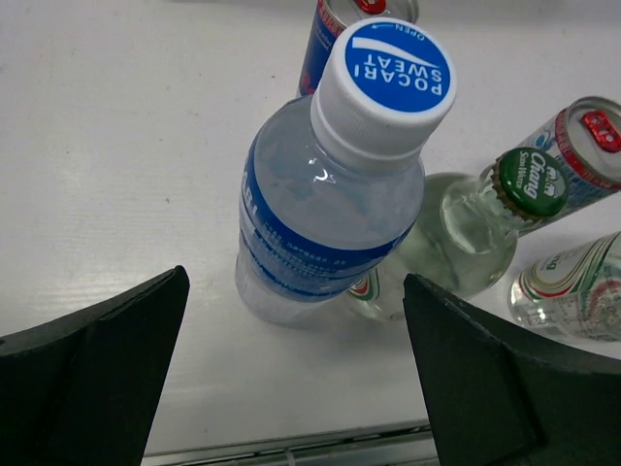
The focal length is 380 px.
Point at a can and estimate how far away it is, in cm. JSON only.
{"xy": [335, 15], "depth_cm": 18.4}
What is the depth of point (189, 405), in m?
0.236
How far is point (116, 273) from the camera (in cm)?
25.3
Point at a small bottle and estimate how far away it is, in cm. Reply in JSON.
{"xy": [460, 245], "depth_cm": 16.1}
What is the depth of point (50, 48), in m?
0.298
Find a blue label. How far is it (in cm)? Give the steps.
Position in the image: (395, 63)
Opposite edges: (358, 30), (438, 104)
Size in pixels = √((438 - 358)² + (104 - 30)²) = 109 px
Actual size ≈ 2.4 cm
Depth = focal length × actual size / size in pixels = 380 × 2.4 / 109 = 8.4 cm
